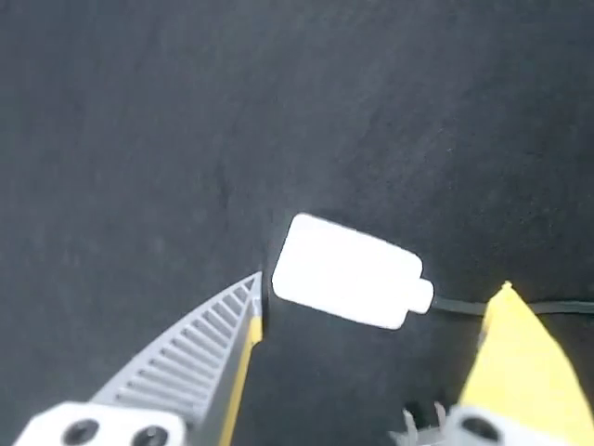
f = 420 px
(1) Estimate the distance between the camera and the white outlet socket at <348, 273>.
[A] 16.4 centimeters [B] 10.7 centimeters
Solution: A
(2) Quick sanity check: point <535, 288> more than 40 centimeters out from the camera?
[A] Yes [B] No
Solution: B
(3) the depth at point <316, 373>?
[A] 61.5 centimeters [B] 32.3 centimeters [C] 17.0 centimeters
Solution: C
(4) Find the real distance, not the image one, between point <251, 83> and point <251, 218>.
[A] 9.5 centimeters [B] 5.1 centimeters [C] 32.6 centimeters [D] 17.6 centimeters
Solution: B
(5) So how far is point <316, 373> from the white outlet socket at <348, 273>?
[A] 4.3 centimeters [B] 6.6 centimeters
Solution: A
(6) How far is point <77, 282> from where the picture was taken?
[A] 17.3 centimeters [B] 45.3 centimeters [C] 73.4 centimeters [D] 28.0 centimeters
Solution: A
(7) How far does point <134, 318> sit from point <302, 113>?
[A] 18.1 centimeters [B] 3.5 centimeters [C] 6.1 centimeters [D] 10.5 centimeters
Solution: D
(8) Please tell me the depth of point <251, 83> as seen from the camera.
[A] 15.8 centimeters [B] 10.3 centimeters
Solution: A
